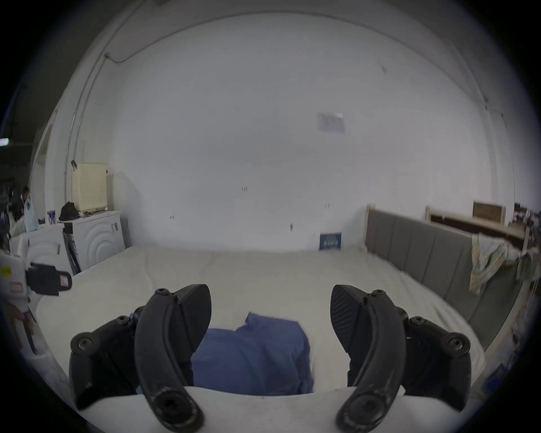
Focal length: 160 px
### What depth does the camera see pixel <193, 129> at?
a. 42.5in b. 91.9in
a

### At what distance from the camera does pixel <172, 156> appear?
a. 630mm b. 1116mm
b

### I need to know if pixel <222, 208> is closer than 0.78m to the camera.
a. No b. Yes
a

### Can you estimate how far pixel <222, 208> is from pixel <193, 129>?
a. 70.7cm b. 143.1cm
a

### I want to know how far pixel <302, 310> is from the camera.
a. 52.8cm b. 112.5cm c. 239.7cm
a

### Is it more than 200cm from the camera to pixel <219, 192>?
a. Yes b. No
b

